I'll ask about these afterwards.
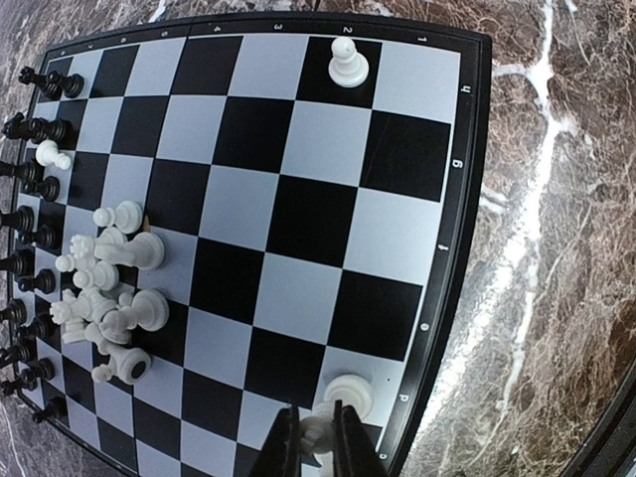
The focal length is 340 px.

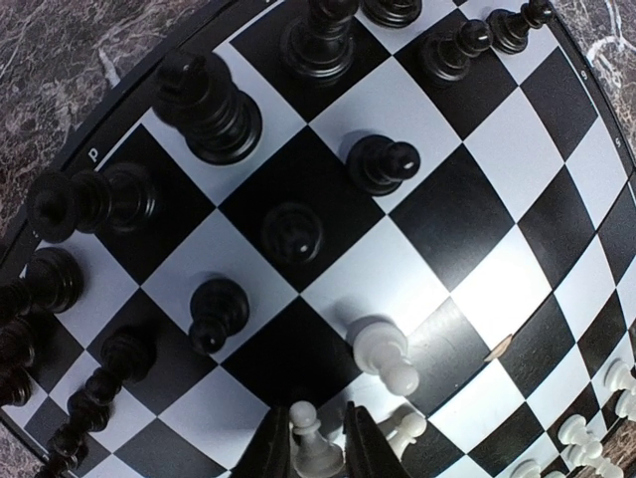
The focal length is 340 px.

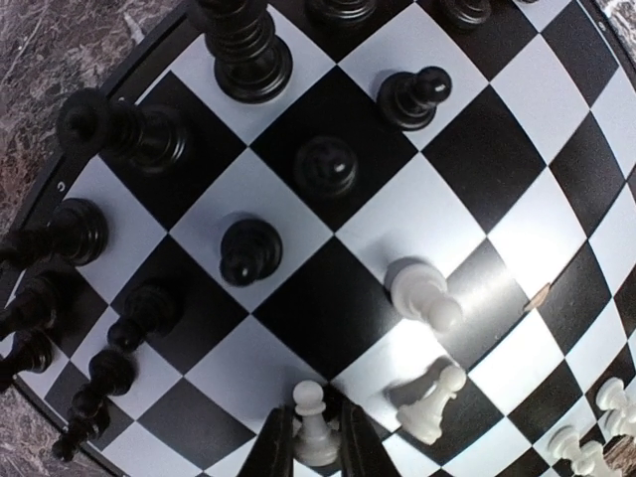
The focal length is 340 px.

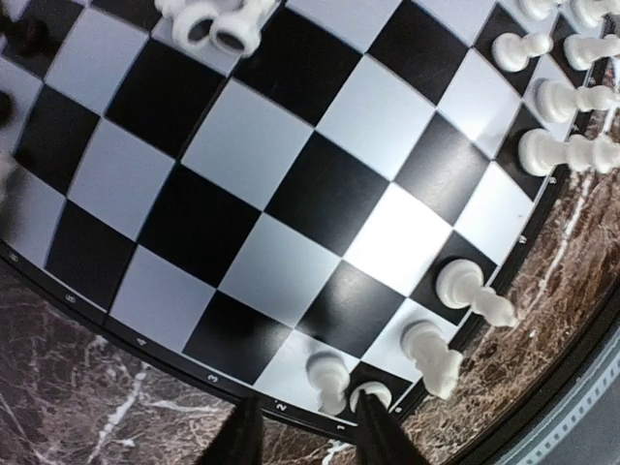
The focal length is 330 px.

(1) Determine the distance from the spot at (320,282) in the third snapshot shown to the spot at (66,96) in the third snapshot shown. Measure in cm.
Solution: 11.0 centimetres
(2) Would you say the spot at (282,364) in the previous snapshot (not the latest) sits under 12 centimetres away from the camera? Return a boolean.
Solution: true
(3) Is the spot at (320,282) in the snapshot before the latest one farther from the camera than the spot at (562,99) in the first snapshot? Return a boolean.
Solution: false
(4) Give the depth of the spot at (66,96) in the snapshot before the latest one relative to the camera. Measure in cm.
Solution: 9.4 centimetres
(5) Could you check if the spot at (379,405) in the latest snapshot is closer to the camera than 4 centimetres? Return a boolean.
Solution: false
